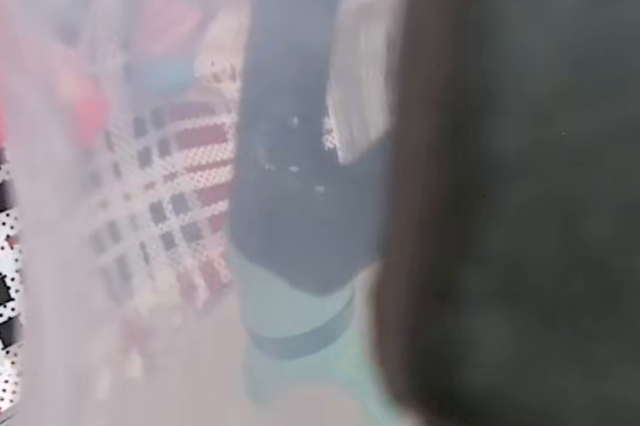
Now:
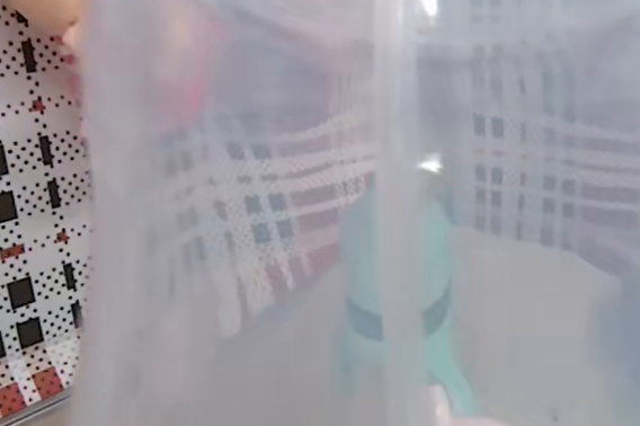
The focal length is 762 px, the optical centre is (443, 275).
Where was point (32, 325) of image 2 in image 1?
out of view
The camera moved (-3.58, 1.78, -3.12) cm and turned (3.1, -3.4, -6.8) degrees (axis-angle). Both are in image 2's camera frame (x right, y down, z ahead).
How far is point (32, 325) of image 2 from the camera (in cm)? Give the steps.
Same point in image 1: out of view, so can't triangulate
Depth ≈ 63.5 cm
